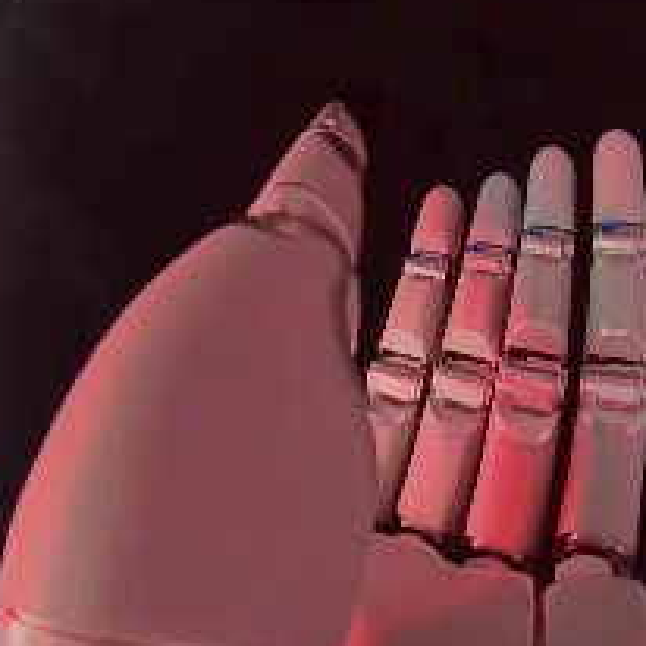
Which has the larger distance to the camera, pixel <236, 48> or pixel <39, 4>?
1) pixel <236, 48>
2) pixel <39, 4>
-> 2
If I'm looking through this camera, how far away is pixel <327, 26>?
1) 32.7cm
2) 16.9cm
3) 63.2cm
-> 3
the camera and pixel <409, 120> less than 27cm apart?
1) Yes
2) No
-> 2
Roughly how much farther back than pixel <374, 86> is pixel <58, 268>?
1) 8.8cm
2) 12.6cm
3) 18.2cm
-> 2
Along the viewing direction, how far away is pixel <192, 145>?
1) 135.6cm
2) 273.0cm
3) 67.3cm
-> 3
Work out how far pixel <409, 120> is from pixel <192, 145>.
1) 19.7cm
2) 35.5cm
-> 2
